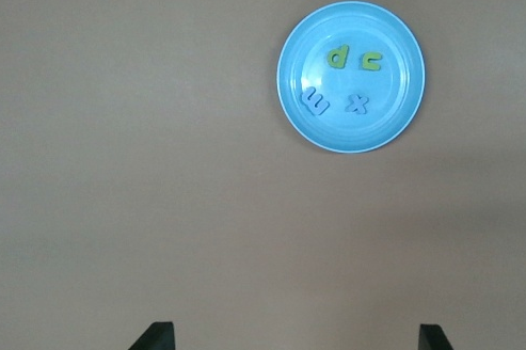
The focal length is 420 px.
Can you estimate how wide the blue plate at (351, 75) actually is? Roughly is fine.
20cm.

